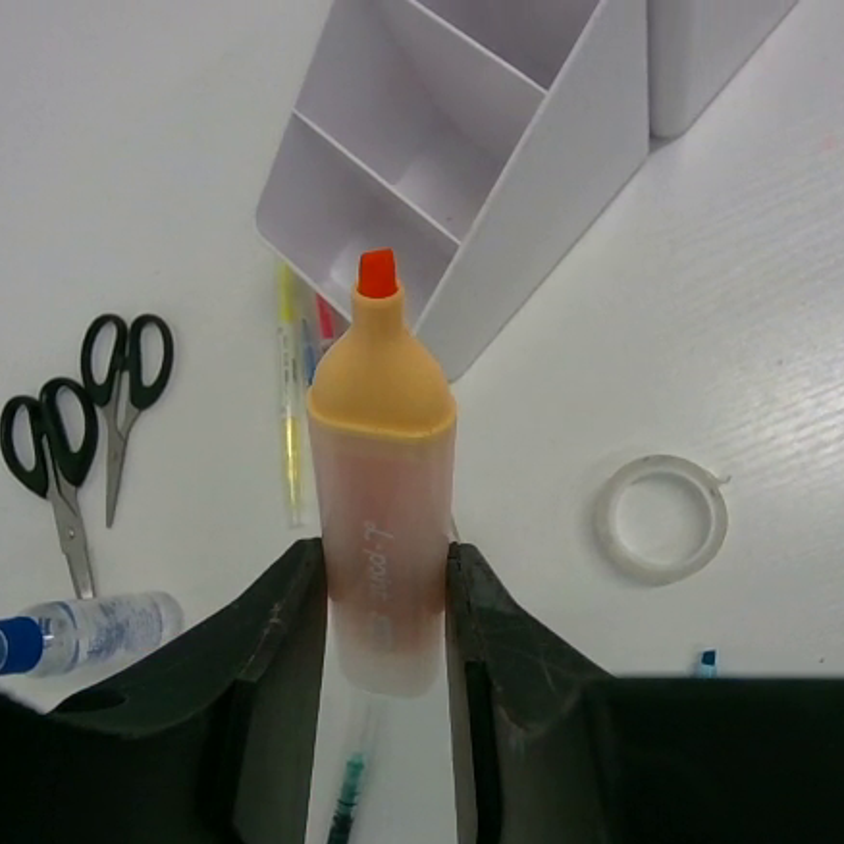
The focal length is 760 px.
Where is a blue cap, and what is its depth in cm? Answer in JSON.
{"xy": [4, 646], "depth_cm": 29.0}
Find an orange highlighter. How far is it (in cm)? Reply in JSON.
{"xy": [380, 403], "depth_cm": 10.9}
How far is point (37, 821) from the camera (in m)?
0.04
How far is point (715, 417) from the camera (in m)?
0.31
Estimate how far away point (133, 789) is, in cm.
5.0
